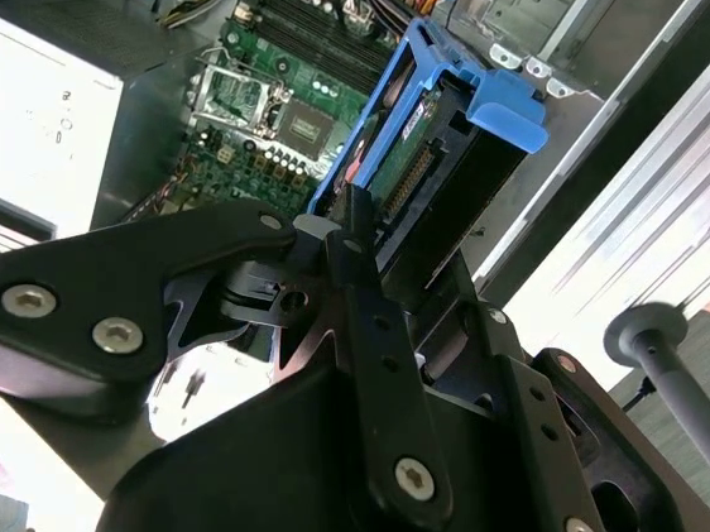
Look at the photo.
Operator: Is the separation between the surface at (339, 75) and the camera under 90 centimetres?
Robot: Yes
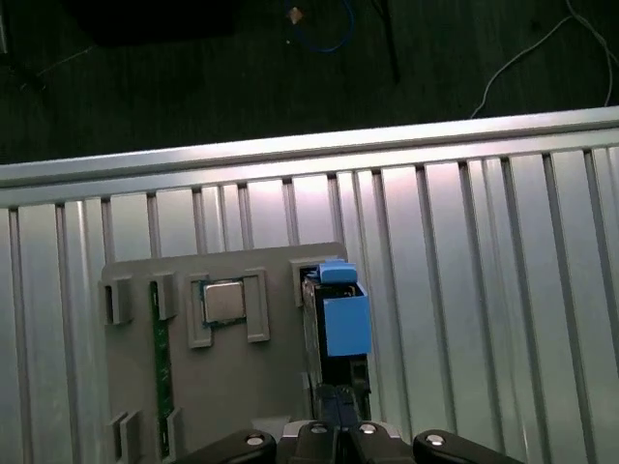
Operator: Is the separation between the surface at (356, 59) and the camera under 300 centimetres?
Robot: Yes
